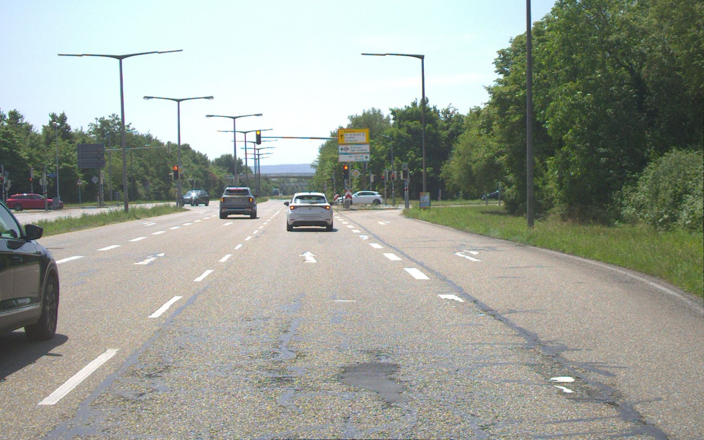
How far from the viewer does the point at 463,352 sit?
37.6 ft

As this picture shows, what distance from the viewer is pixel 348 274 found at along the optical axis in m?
21.7

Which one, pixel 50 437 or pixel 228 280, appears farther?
pixel 228 280

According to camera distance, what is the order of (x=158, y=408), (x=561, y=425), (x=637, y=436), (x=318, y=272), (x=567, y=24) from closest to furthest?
(x=637, y=436), (x=561, y=425), (x=158, y=408), (x=318, y=272), (x=567, y=24)

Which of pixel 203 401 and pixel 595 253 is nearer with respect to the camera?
pixel 203 401

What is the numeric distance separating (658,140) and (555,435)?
40.6 m

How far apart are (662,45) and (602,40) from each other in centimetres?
588

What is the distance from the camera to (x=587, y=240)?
93.7 ft

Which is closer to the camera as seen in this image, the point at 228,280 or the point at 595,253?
the point at 228,280

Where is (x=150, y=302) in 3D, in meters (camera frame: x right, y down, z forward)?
(-2.59, 1.12, 16.35)

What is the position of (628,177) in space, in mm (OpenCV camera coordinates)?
(10365, -1395, 46745)

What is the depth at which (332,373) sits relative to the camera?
1022cm

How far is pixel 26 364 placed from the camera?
1068cm

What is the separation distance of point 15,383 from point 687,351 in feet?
19.6

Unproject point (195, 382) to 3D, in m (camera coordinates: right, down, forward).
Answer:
(-1.19, 1.29, 9.75)

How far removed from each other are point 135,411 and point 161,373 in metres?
1.74

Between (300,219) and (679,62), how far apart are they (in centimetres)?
1495

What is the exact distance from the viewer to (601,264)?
23.7m

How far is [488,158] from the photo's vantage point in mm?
67475

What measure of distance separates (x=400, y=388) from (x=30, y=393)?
2.73m

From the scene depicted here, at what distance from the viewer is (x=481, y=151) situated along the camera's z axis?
234 ft

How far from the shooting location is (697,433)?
775cm

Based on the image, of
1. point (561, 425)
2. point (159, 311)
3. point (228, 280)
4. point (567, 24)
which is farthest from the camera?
point (567, 24)
